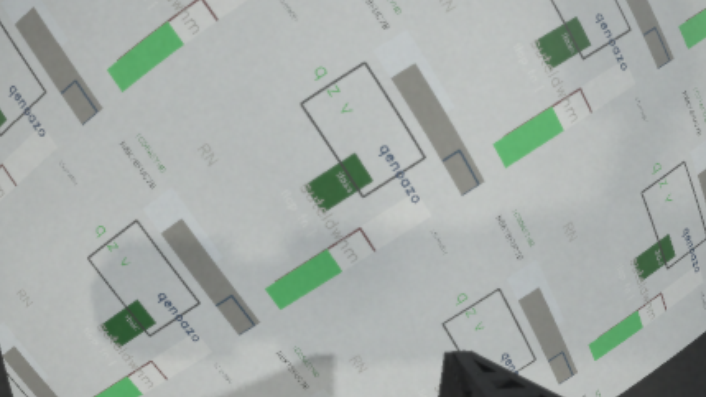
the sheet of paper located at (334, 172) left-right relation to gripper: Right
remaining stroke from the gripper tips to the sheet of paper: 3 cm
